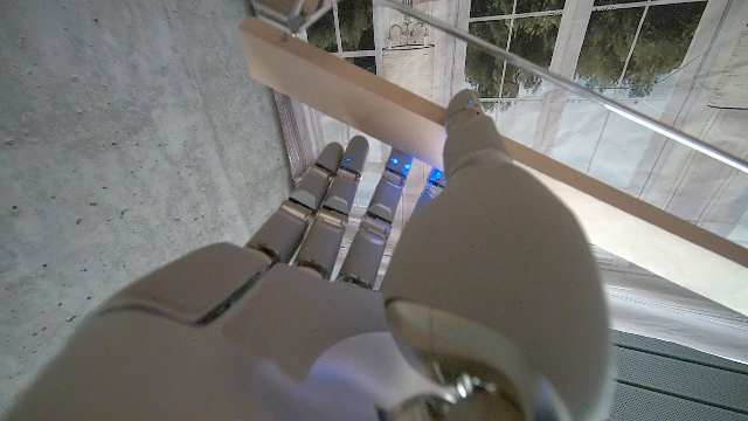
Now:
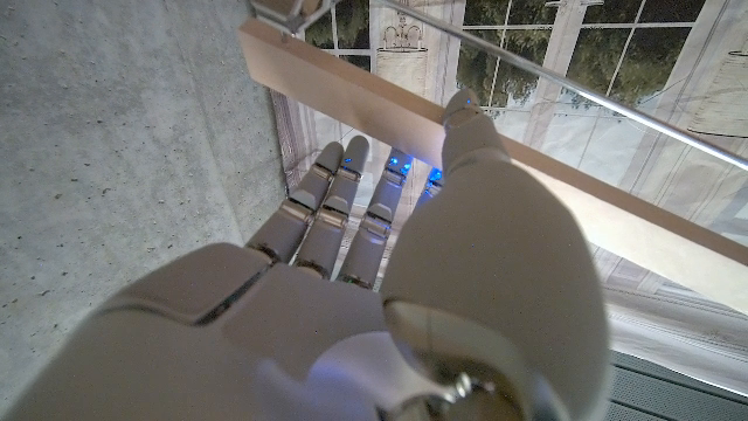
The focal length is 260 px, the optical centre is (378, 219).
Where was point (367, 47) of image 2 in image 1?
[372, 48]
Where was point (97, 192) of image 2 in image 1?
[116, 214]
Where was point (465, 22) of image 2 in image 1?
[472, 14]
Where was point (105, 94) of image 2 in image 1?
[118, 115]
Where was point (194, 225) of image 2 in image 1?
[209, 239]
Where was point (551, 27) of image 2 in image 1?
[560, 12]
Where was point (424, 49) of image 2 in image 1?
[431, 45]
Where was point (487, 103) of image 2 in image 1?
[498, 95]
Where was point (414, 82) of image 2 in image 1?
[421, 79]
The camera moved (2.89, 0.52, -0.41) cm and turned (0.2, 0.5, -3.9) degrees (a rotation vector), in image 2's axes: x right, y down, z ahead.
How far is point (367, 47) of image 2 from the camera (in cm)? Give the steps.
Match in image 1: (372, 48)
Lens distortion: small, but non-square pixels can throw off triangulation
Depth ≈ 57.2 cm
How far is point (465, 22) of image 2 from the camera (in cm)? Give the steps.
Match in image 1: (472, 14)
Lens distortion: small, but non-square pixels can throw off triangulation
Depth ≈ 49.0 cm
